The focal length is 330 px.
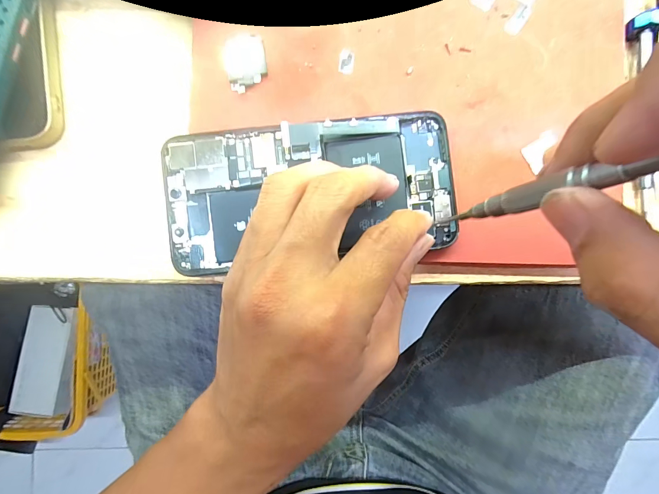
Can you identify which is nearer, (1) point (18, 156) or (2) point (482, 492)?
(1) point (18, 156)

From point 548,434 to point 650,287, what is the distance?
0.857 feet

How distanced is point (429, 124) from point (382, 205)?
0.054 m

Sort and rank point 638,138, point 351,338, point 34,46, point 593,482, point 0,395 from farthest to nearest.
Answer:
point 0,395 > point 593,482 > point 34,46 > point 351,338 > point 638,138

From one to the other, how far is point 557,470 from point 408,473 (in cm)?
12.2

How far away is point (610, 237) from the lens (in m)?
0.086

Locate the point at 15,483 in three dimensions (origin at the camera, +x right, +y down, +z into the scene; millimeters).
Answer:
(-1011, 758, 1074)

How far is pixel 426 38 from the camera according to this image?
191 mm

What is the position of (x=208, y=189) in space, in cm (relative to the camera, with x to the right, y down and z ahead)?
(-6.6, -3.2, 18.2)

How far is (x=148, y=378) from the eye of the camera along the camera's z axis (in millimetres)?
288

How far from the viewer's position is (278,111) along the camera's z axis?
0.610 ft

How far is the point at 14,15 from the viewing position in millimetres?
171

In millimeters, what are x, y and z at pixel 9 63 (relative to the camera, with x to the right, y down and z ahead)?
(-165, -95, 172)

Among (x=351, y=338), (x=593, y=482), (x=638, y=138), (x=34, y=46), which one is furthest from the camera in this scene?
(x=593, y=482)

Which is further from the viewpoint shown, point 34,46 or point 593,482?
point 593,482

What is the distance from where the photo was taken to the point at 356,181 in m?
0.136

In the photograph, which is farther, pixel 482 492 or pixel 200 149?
pixel 482 492

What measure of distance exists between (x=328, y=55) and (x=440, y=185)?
0.319 ft

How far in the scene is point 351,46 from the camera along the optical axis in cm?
19.0

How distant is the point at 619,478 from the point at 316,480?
1.079 m

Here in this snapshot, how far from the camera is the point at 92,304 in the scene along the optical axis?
290 millimetres

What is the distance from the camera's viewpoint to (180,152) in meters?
0.180

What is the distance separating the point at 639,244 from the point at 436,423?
309mm
